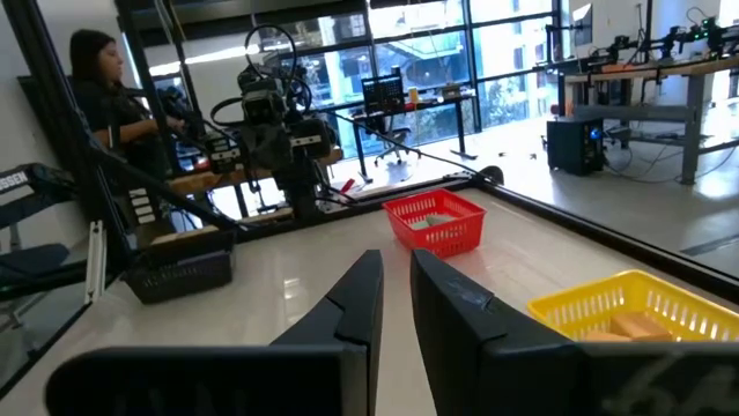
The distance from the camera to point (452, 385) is 0.07 metres.
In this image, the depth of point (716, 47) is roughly 2.51 metres.
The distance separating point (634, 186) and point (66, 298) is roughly 3.30 metres.
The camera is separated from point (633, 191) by 2.71 metres.
